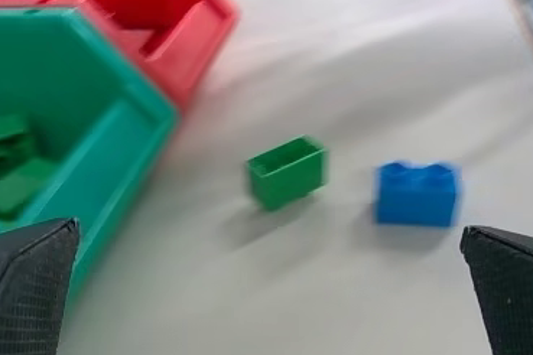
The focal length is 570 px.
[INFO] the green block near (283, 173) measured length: 4 centimeters
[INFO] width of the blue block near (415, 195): 3 centimeters
